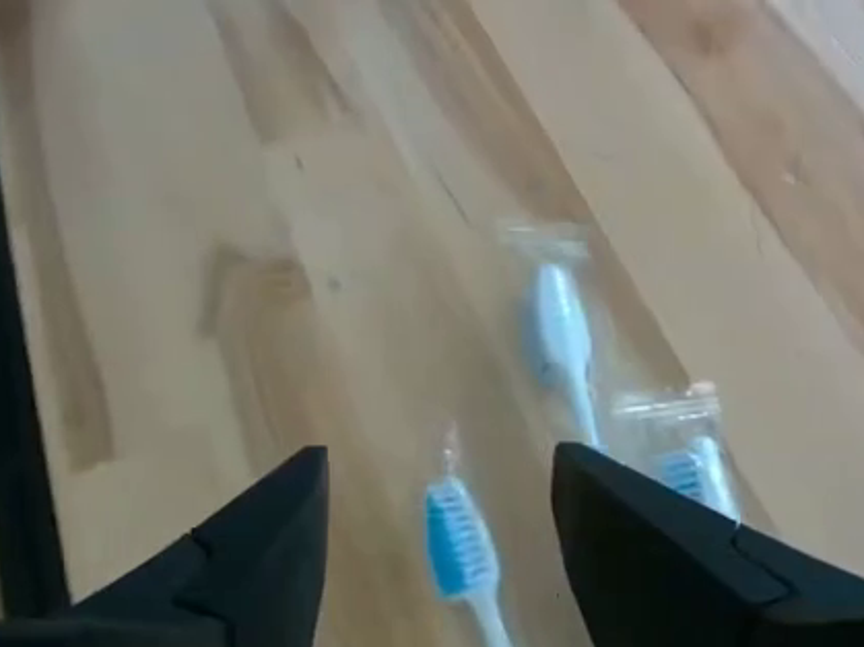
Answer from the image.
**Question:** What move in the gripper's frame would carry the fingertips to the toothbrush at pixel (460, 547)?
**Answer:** 0.7 cm right, 4.6 cm down and 4.5 cm forward

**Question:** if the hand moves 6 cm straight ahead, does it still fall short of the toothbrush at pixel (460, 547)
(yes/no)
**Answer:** no

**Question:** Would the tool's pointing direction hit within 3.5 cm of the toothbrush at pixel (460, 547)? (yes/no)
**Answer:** no

